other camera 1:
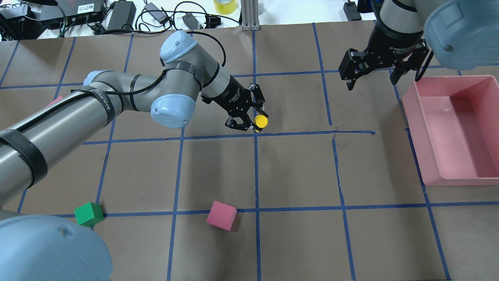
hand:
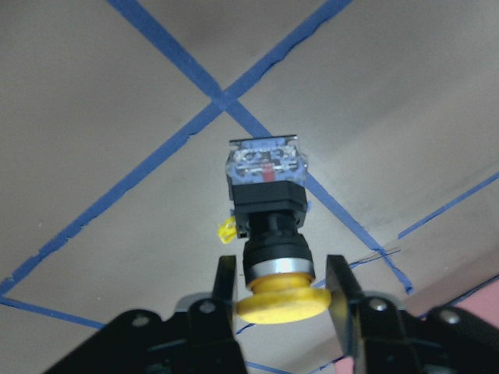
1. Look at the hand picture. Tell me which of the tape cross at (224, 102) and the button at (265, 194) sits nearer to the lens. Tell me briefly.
the button
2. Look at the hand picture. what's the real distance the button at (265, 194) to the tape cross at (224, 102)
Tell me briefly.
It's about 3 inches.
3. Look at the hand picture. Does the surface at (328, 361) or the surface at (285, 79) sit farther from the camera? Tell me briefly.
The farther one is the surface at (328, 361).
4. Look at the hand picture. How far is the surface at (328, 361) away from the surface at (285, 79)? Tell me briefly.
About 20 inches.
